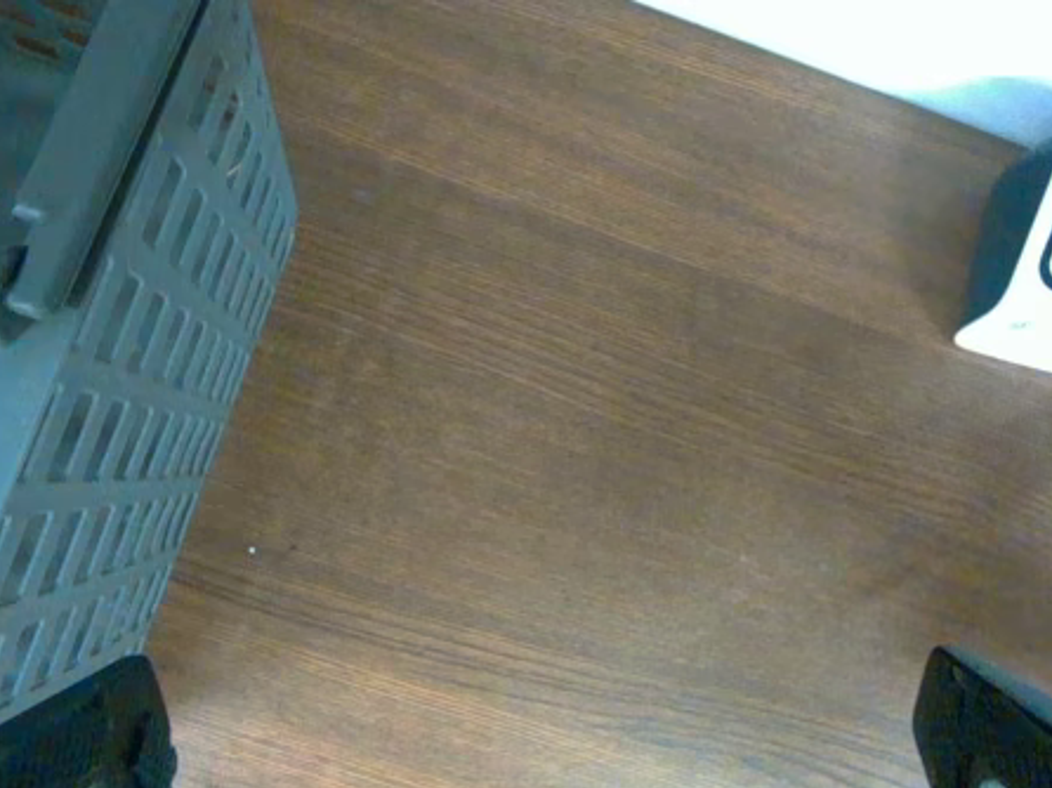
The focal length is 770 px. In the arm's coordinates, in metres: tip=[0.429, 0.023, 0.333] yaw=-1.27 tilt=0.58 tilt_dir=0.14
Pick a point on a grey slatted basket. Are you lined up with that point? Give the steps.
Grey slatted basket: pixel (116, 307)
Spot straight below the gripper: (484, 554)
Error right in the image ≈ -0.107 m
Error up in the image ≈ 0.078 m
Image right, in the arm's axes = (cos(yaw), sin(yaw)) = (cos(-1.27), sin(-1.27)) = (0.296, -0.955)
Image up, in the arm's axes = (-sin(yaw), cos(yaw)) = (0.955, 0.296)
Move = error right · image right + error up · image up = -0.107 · (0.296, -0.955) + 0.078 · (0.955, 0.296) = (0.043, 0.125) m
Goal = tip + move = (0.429, 0.023) + (0.043, 0.125) = (0.472, 0.148) m
Distance to move = √(0.043² + 0.125²) = 0.132 m
Lined up (within 0.02 m)? 0.132 ≥ 0.02, so no
